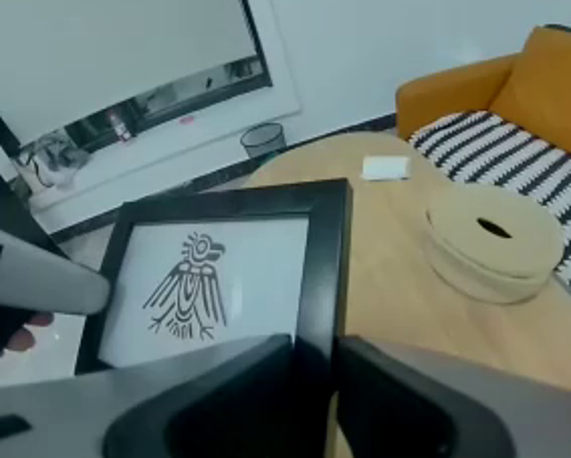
Point <289, 15> sits one hundred twenty-six centimetres from the camera.
Point <148, 47> sits one hundred thirty-eight centimetres from the camera.
Point <146, 19> sits one hundred twenty-nine centimetres from the camera.
Point <442, 9> sits one hundred twenty-four centimetres from the camera.
